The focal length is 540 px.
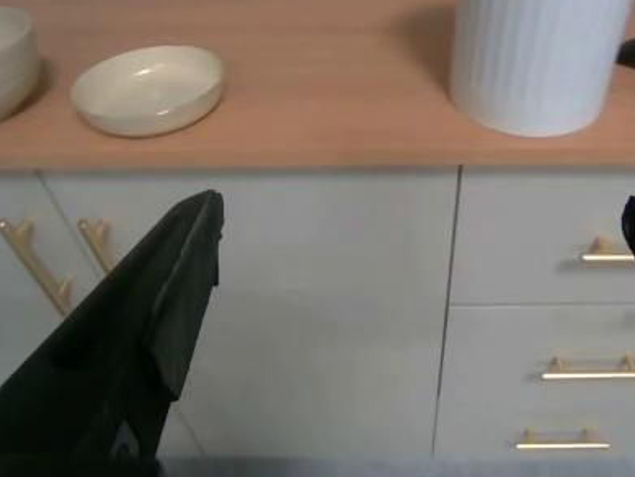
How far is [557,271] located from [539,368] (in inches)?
7.32

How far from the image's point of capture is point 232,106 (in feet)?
1.441

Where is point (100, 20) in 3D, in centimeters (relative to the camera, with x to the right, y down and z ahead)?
(-22.4, -22.9, 58.5)

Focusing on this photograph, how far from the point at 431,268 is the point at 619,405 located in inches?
15.68

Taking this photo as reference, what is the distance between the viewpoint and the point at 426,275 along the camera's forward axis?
0.516m

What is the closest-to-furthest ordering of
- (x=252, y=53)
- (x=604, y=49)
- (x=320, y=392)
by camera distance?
(x=604, y=49) → (x=252, y=53) → (x=320, y=392)

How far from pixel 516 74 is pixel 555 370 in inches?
16.07

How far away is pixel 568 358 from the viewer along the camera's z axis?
60.3 centimetres

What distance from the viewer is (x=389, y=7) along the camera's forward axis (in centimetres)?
57.9

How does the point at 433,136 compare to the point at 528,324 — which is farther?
the point at 528,324

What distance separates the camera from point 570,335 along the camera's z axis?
1.870 ft

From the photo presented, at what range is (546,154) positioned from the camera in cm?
37.7

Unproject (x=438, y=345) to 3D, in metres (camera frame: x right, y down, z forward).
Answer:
(0.140, 0.122, 0.605)

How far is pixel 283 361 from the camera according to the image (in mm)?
665

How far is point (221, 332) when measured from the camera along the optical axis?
0.630 metres

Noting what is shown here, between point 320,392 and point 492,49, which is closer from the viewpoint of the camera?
point 492,49

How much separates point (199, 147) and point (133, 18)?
0.266 m

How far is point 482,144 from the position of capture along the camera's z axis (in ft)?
1.261

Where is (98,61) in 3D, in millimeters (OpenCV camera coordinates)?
(-197, -163, 513)

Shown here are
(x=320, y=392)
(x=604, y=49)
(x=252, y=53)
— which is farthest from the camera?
(x=320, y=392)

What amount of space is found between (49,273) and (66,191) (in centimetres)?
12.1

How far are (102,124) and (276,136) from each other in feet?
0.433
